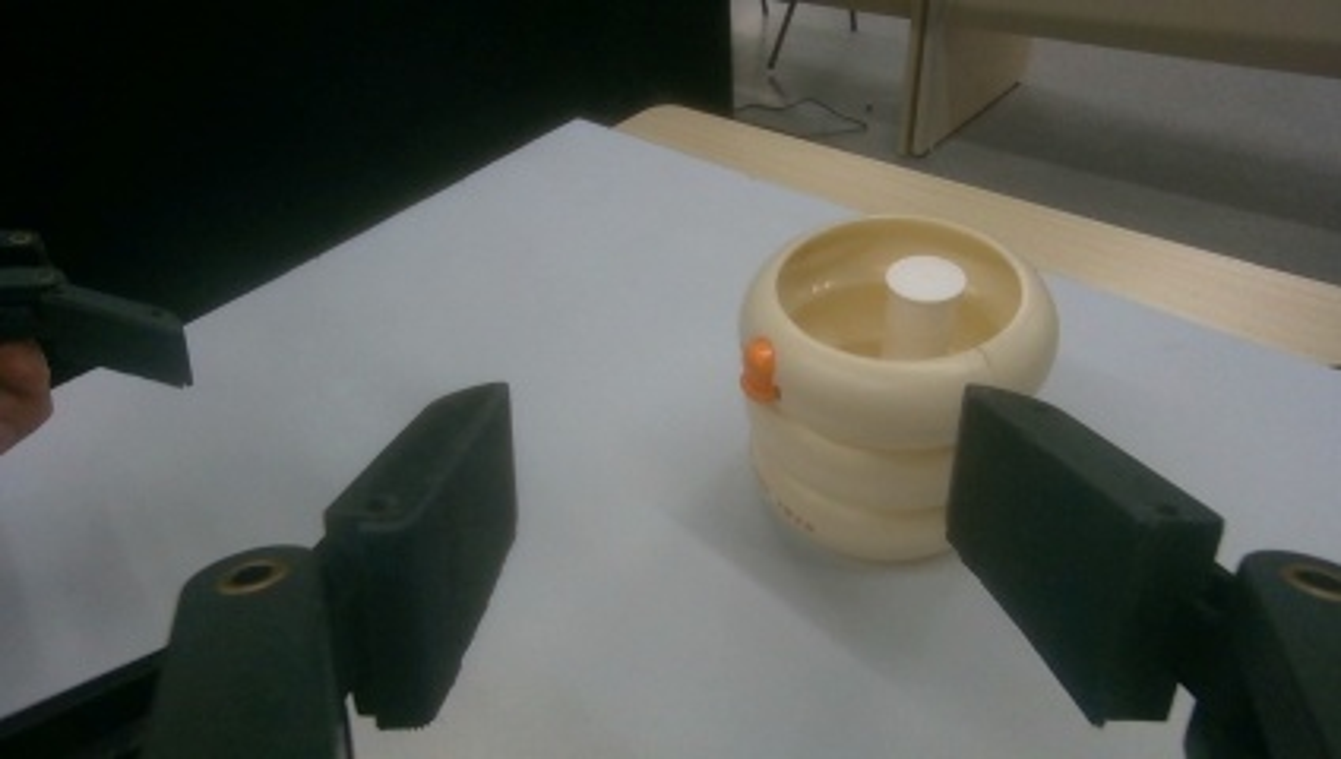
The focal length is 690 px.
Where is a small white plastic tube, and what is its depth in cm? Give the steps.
Pixel: (925, 276)
Edge pixels: (888, 306), (957, 310)
Apparent size = sqrt((957 - 888)^2 + (310 - 306)^2) = 69 px
Physical size: about 2.3 cm
Distance = focal length * physical size / apparent size = 690 * 2.3 / 69 = 23.0 cm
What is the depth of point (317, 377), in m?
0.395
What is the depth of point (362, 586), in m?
0.065
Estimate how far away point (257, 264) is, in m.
0.839
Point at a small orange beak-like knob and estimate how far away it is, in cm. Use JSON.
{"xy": [757, 355], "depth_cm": 22.4}
